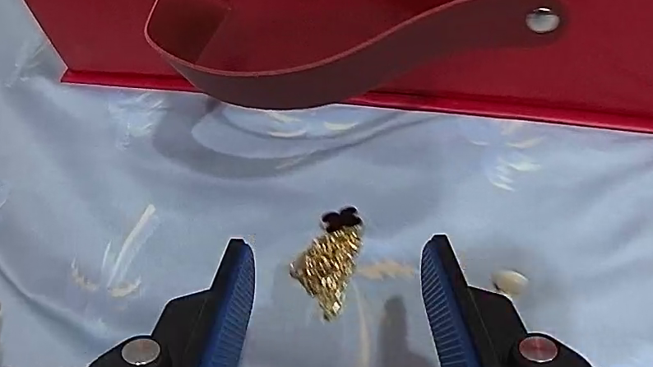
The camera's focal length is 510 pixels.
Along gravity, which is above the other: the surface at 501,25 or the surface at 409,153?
The surface at 501,25 is higher.
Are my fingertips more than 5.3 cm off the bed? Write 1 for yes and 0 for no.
0
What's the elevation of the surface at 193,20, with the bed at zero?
It's 5.0 cm up.
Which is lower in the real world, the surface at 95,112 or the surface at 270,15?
It's the surface at 95,112.
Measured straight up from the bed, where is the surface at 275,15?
It's 4.1 cm up.
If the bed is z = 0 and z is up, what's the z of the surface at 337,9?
It's 4.4 cm up.
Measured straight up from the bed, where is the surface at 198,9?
It's 5.2 cm up.
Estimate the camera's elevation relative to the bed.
It's 15.1 cm up.
